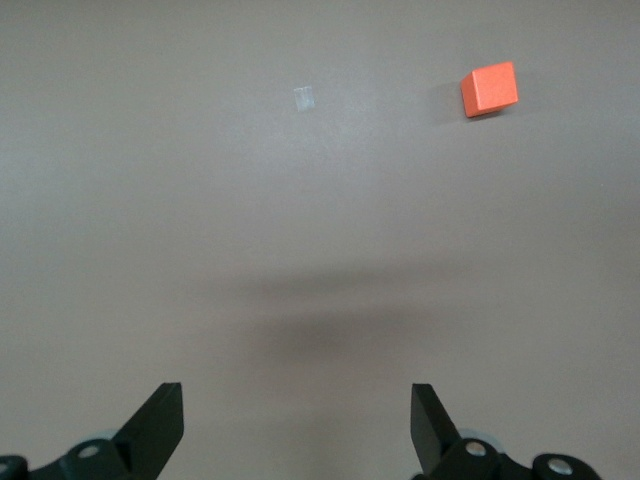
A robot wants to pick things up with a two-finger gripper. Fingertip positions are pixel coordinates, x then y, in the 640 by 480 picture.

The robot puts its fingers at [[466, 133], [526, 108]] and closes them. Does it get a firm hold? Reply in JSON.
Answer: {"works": false, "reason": "slips"}

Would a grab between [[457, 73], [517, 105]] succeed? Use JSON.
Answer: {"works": true}

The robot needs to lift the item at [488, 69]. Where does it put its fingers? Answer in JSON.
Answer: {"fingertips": [[477, 64], [493, 120]]}

